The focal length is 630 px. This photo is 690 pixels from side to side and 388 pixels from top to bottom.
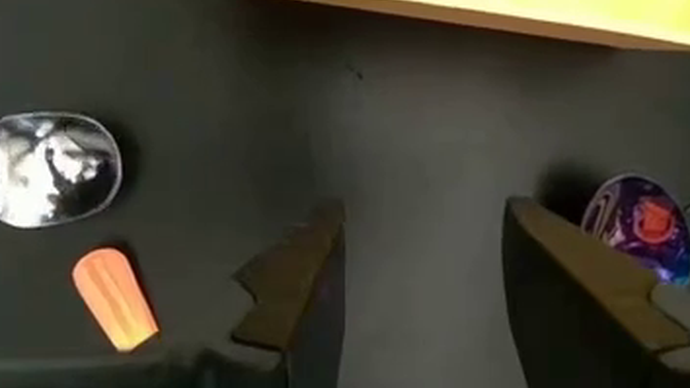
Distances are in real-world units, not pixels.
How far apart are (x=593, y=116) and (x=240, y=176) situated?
0.129 m

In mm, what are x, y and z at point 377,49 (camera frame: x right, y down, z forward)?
(11, -51, 221)

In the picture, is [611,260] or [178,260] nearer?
[611,260]

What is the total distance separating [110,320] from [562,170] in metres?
0.167

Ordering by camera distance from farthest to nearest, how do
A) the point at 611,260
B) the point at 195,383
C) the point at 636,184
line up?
the point at 636,184, the point at 611,260, the point at 195,383

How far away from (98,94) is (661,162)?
0.668 ft

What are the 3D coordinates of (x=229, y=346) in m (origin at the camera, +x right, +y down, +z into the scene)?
(-0.011, 0.014, 0.063)

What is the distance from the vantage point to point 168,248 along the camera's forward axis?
221 millimetres

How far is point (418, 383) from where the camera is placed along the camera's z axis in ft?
0.768

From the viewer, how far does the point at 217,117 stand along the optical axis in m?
0.218

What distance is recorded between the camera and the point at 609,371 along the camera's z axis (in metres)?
0.071

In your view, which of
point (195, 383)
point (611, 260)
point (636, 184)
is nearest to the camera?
point (195, 383)

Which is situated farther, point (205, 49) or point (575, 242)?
point (205, 49)

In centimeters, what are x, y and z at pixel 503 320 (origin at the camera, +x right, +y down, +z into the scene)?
(5.8, 4.6, 23.5)

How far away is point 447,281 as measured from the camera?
23.1 cm

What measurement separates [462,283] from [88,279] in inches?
5.08

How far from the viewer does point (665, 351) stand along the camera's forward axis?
6.2 centimetres

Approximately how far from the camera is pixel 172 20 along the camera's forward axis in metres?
0.213

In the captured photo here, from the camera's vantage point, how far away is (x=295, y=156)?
222 mm

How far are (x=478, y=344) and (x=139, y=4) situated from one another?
168 mm

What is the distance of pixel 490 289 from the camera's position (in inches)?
9.18

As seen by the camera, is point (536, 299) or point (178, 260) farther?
point (178, 260)

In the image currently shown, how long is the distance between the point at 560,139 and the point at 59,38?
0.585ft
